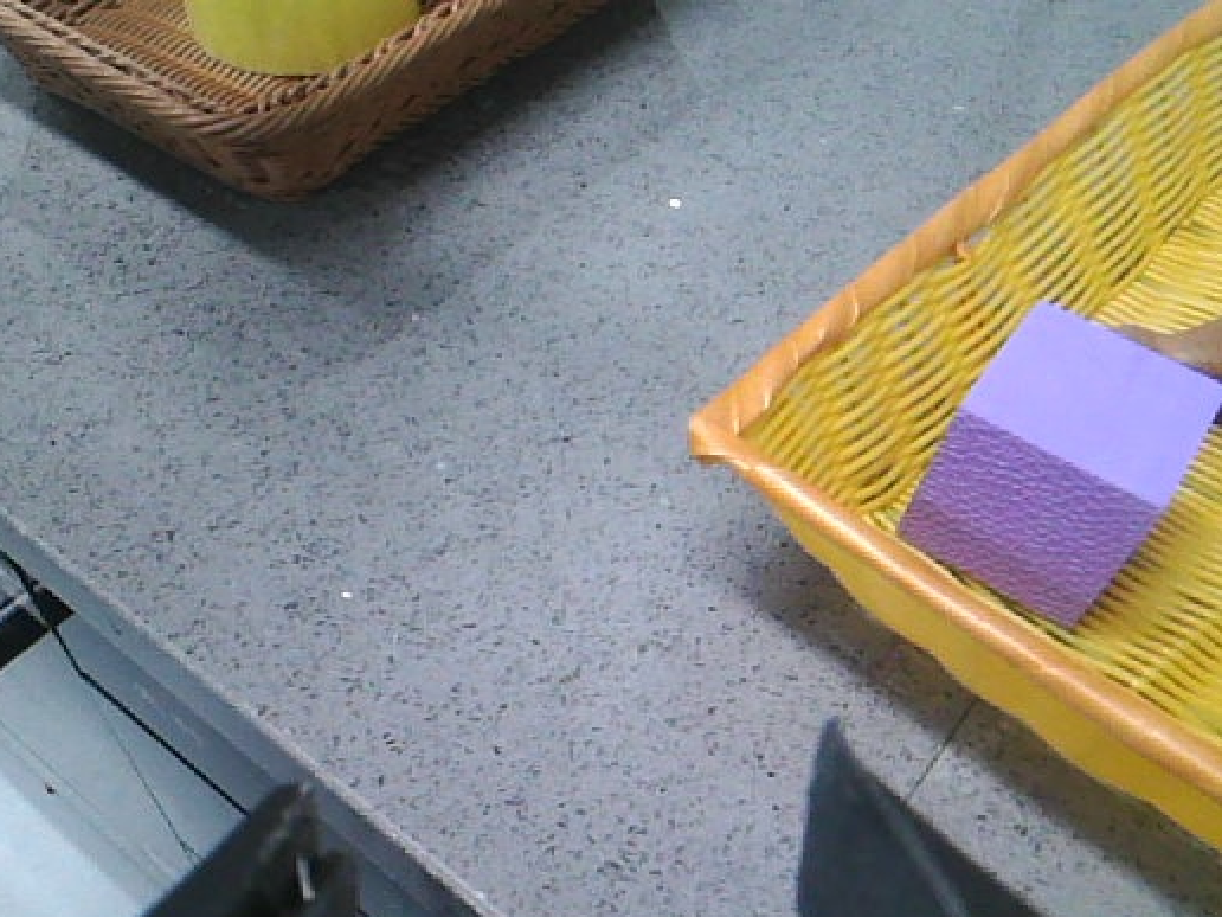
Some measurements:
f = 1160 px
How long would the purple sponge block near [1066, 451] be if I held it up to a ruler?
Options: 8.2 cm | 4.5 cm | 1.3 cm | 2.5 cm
8.2 cm
